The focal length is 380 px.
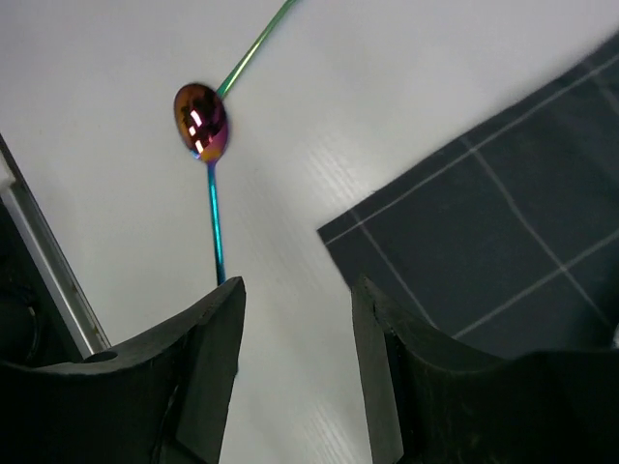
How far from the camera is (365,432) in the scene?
24.6 cm

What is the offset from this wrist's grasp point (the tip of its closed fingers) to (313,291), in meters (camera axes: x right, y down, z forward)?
(0.007, 0.019, 0.111)

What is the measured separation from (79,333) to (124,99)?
7.05 inches

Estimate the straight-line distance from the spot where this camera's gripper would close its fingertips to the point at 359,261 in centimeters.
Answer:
11.3

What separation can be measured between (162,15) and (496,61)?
0.253m

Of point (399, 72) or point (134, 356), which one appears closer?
point (134, 356)

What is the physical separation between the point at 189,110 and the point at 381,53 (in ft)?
0.465

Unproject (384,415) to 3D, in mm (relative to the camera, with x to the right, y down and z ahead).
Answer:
(17, 41, 86)

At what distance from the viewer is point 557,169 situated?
241 millimetres

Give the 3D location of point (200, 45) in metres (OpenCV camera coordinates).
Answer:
(-0.085, -0.145, 0.290)

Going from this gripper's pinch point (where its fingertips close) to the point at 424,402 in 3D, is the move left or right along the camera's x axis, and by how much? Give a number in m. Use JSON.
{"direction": "right", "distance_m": 0.022}

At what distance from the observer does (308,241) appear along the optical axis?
264 mm

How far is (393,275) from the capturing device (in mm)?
253

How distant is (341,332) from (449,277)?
7.9cm

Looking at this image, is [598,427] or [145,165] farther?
[145,165]

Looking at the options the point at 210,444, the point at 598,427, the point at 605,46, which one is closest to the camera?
the point at 598,427

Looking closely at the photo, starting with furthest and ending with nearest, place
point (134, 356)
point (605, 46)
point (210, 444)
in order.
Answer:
point (605, 46) → point (210, 444) → point (134, 356)

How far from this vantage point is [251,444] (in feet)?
0.834

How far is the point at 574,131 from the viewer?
0.240 metres

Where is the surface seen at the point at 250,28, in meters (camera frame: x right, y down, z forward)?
(-0.046, -0.156, 0.287)

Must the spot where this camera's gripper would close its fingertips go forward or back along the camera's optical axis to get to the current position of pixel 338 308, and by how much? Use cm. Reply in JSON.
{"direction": "forward", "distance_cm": 10.8}

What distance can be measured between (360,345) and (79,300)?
0.244 meters

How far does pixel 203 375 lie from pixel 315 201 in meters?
0.186

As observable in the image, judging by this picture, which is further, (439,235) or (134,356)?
(439,235)

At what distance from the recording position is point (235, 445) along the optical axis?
10.06 inches

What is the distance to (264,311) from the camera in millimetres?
263

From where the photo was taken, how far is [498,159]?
24.6 centimetres
